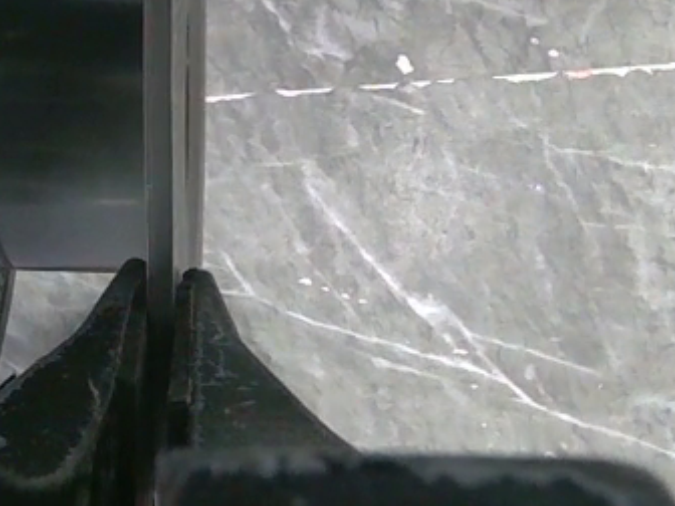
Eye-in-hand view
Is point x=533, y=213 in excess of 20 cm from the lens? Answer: yes
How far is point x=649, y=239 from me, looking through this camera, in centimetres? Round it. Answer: 38 cm
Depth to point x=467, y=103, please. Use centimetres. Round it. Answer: 37 cm
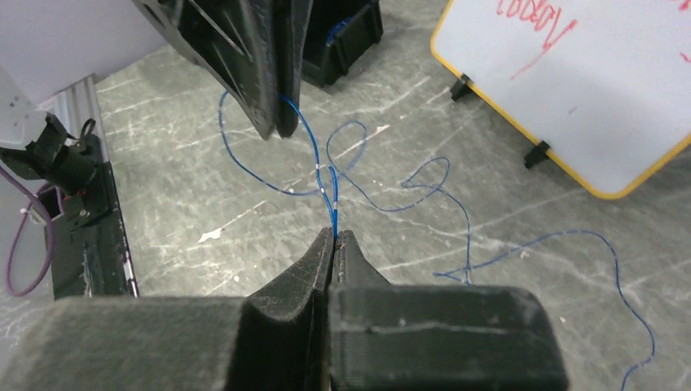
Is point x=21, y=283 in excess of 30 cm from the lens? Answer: yes
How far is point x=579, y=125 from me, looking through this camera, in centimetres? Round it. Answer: 40 cm
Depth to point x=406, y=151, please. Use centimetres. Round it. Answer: 51 cm
